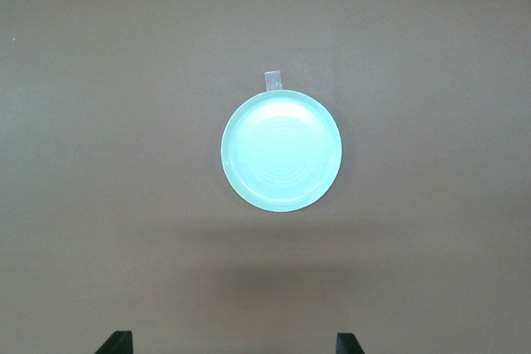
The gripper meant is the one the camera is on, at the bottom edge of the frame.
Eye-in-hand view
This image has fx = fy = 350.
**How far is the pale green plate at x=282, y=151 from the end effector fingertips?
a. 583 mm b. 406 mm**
b.

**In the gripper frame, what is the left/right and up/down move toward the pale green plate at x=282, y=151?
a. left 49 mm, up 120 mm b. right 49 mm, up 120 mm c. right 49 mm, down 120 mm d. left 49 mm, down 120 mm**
b.

